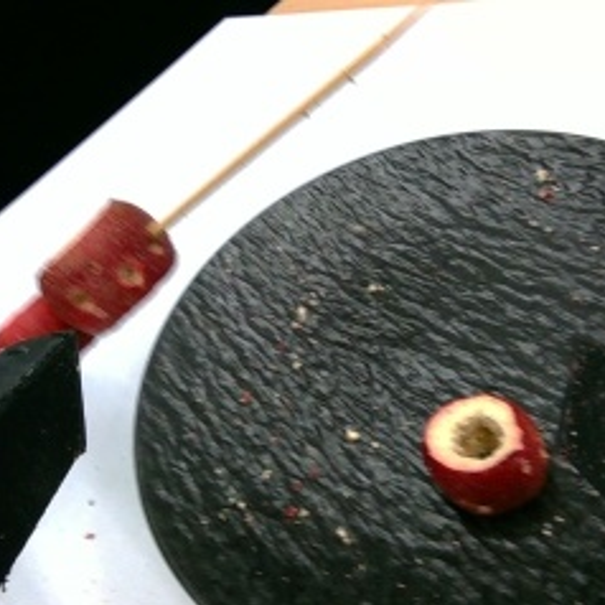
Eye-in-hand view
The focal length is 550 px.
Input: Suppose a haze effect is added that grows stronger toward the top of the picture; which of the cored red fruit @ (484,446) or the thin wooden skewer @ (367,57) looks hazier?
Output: The thin wooden skewer.
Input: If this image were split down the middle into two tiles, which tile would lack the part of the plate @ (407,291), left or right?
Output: Left.
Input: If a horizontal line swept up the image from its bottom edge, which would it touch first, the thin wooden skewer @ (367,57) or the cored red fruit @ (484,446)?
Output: The cored red fruit.
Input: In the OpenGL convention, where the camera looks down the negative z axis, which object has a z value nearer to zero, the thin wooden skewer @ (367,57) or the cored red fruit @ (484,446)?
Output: The cored red fruit.
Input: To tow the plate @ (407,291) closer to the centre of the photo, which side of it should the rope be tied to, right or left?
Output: Left.
